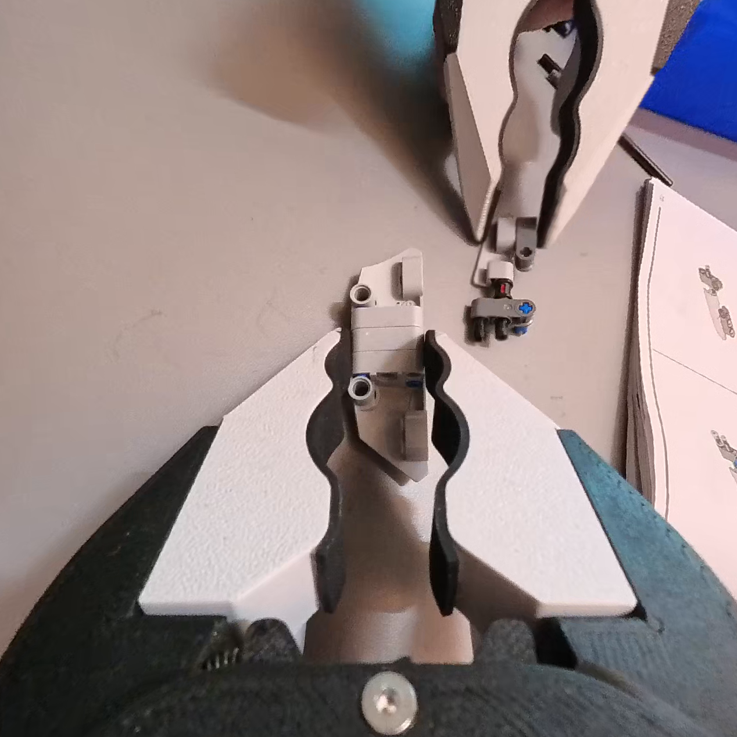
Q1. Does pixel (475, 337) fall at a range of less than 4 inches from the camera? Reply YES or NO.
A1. NO

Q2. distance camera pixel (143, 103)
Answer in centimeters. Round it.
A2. 16 centimeters or so.

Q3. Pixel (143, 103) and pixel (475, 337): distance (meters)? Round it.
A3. Around 0.14 meters.

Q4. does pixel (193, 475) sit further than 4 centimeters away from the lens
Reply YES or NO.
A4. YES

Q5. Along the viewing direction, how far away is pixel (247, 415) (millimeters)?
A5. The camera is 97 millimeters from pixel (247, 415).

